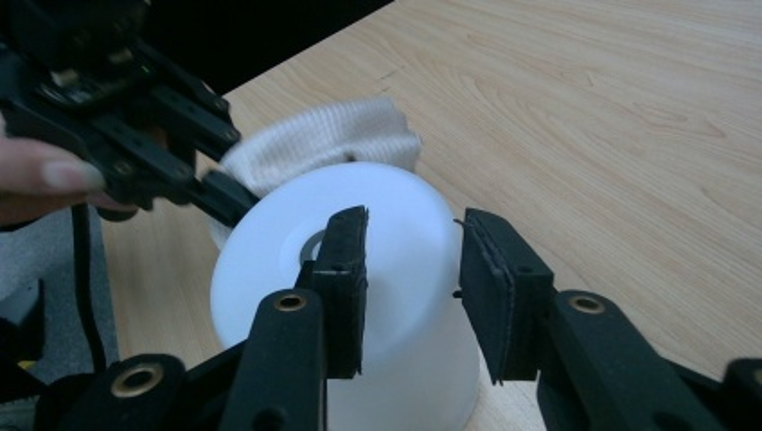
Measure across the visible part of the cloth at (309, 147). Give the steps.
Physical size ~ 9.0 cm
Endpoints: (221, 162), (408, 131)
Apparent size = sqrt((408 - 221)**2 + (162 - 131)**2) = 190 px
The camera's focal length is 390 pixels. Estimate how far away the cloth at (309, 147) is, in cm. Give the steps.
Distance from the camera = focal length * physical size / apparent size = 390 * 9.0 / 190 = 18.5 cm
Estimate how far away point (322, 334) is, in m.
0.062
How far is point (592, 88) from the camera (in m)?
0.318
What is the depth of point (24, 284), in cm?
128.8
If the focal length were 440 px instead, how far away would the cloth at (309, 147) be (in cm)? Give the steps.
Distance from the camera = focal length * physical size / apparent size = 440 * 9.0 / 190 = 20.8 cm
